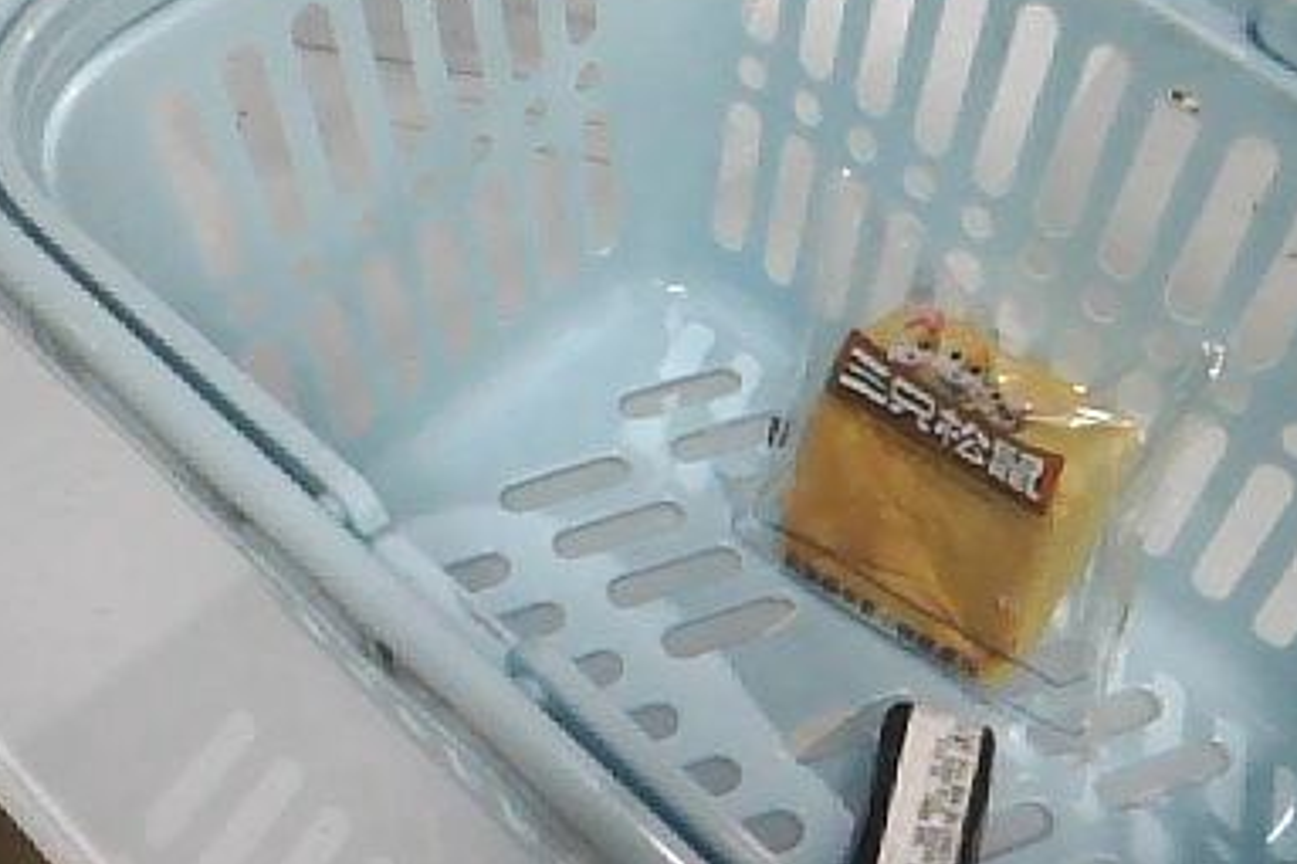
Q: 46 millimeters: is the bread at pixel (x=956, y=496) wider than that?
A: Yes
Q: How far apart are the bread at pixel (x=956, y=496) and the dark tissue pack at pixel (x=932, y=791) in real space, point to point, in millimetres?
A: They're about 76 millimeters apart.
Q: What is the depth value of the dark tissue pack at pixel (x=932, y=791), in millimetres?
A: Approximately 371 millimeters.
